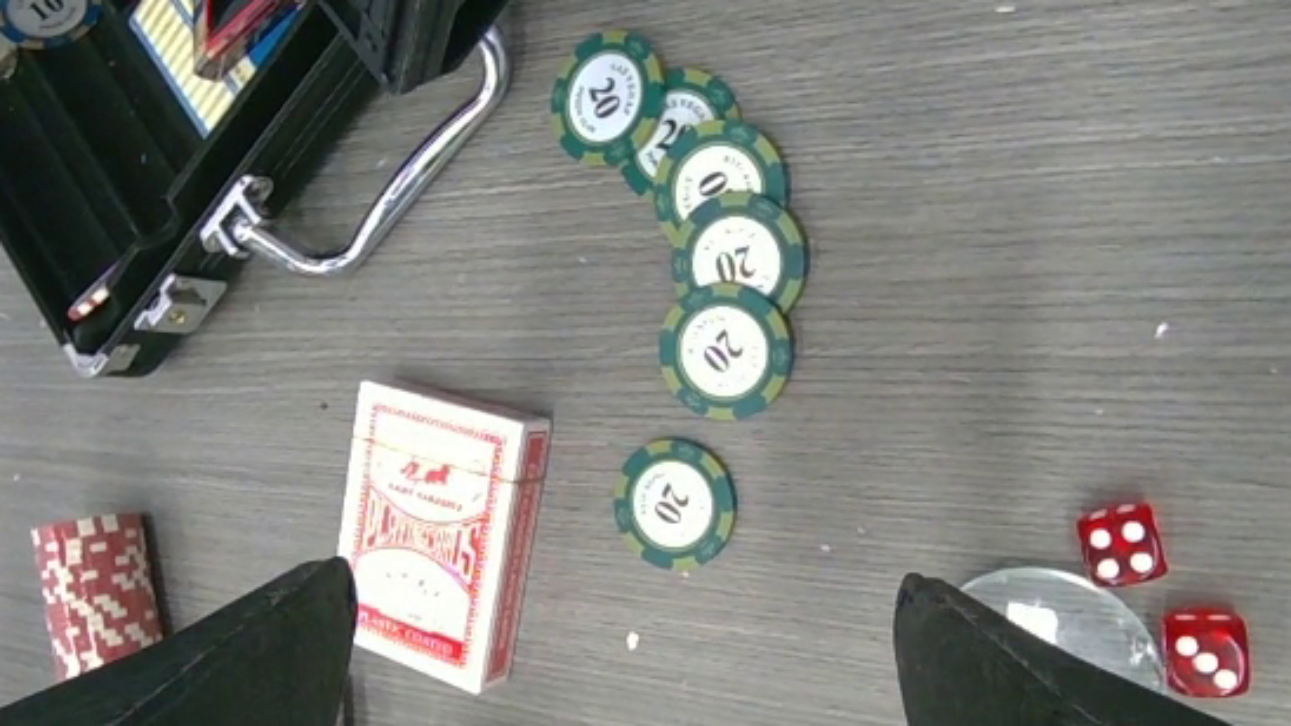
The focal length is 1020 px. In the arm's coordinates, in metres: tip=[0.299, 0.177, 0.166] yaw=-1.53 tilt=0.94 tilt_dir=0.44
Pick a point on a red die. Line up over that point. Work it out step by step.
Red die: at (1202, 630)
Going straight down, the gripper lands at: (882, 517)
Error right in the picture: about 0.079 m
Error up in the picture: about -0.022 m
Picture right, in the arm's axes = (cos(yaw), sin(yaw)) = (cos(-1.53), sin(-1.53)) = (0.041, -0.999)
Picture up, in the arm's axes = (-sin(yaw), cos(yaw)) = (0.999, 0.041)
Move = error right * picture right + error up * picture up = 0.079 * (0.041, -0.999) + (-0.022) * (0.999, 0.041) = (-0.019, -0.080) m
Goal = tip + move = (0.299, 0.177) + (-0.019, -0.080) = (0.280, 0.097) m
Length of the move = sqrt((-0.019)^2 + (-0.080)^2) = 0.082 m
Lined up before the move (within 0.02 m)? 0.082 >= 0.02, so no
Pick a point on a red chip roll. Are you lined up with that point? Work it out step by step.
Red chip roll: at (93, 564)
Going straight down, the gripper lands at: (882, 517)
Error right in the picture: about -0.297 m
Error up in the picture: about -0.028 m
Picture right, in the arm's axes = (cos(yaw), sin(yaw)) = (cos(-1.53), sin(-1.53)) = (0.041, -0.999)
Picture up, in the arm's axes = (-sin(yaw), cos(yaw)) = (0.999, 0.041)
Move = error right * picture right + error up * picture up = -0.297 * (0.041, -0.999) + (-0.028) * (0.999, 0.041) = (-0.040, 0.296) m
Goal = tip + move = (0.299, 0.177) + (-0.040, 0.296) = (0.259, 0.473) m
Length of the move = sqrt((-0.040)^2 + 0.296^2) = 0.299 m
Lined up (within 0.02 m)? 0.299 >= 0.02, so no
